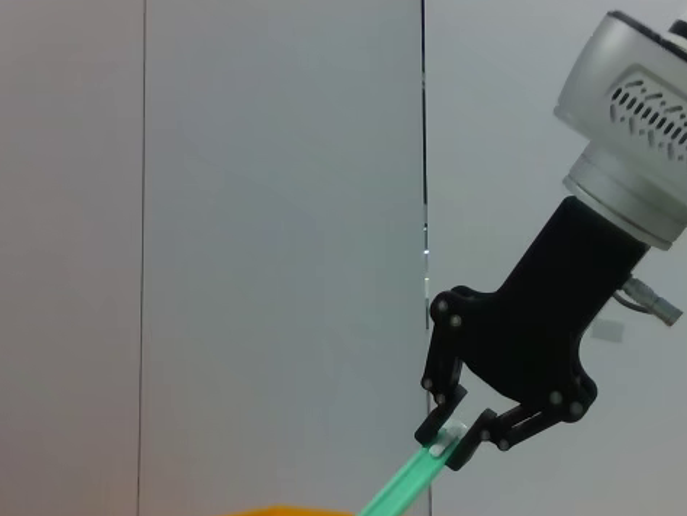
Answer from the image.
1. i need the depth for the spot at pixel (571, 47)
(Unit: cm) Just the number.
93
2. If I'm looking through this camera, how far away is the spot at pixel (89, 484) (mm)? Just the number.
605
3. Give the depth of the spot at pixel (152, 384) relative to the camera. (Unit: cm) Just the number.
66
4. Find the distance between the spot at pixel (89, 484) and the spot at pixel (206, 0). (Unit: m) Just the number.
0.40
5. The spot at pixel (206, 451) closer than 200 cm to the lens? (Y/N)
Y
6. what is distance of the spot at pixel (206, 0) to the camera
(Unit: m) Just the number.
0.75
